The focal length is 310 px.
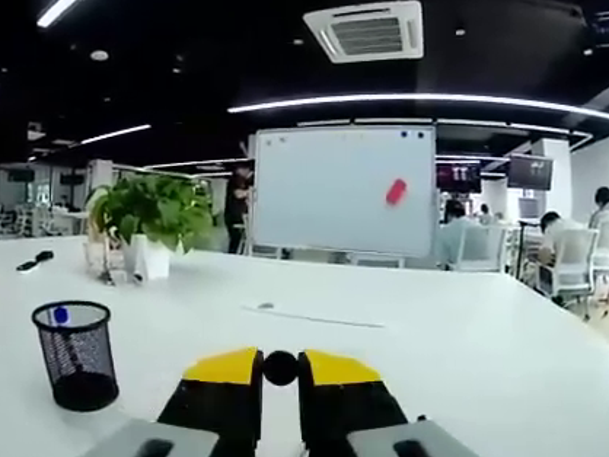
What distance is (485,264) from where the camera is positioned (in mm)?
2302

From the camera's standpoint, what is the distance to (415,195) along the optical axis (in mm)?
1328

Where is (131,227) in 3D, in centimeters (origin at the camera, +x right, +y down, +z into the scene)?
(-43.4, 0.2, 69.1)

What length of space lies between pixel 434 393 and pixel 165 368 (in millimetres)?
341

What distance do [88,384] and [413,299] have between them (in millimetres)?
695

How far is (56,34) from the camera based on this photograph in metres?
1.895

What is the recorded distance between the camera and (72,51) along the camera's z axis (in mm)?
2295

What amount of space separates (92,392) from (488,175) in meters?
6.596

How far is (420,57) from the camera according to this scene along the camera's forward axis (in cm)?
256.9

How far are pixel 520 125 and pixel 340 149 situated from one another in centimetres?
525.0

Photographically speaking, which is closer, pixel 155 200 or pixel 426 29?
pixel 155 200

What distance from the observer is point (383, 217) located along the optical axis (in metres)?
1.384

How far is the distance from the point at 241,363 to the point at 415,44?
3.014 m

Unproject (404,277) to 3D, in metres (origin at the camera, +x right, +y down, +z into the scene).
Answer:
(0.330, 0.161, 0.967)

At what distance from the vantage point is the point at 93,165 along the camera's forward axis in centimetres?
480.4

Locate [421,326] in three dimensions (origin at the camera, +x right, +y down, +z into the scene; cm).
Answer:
(22.7, 18.8, 53.8)

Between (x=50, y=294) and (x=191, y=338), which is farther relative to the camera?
(x=50, y=294)

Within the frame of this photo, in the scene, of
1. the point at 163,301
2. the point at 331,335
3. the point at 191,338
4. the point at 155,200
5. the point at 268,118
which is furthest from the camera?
the point at 268,118

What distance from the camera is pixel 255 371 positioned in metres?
0.088

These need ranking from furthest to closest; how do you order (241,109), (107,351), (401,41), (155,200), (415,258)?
(241,109), (401,41), (415,258), (155,200), (107,351)

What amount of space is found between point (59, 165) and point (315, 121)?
500.5 cm

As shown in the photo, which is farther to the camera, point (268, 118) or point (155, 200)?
point (268, 118)

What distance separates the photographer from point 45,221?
3997 mm
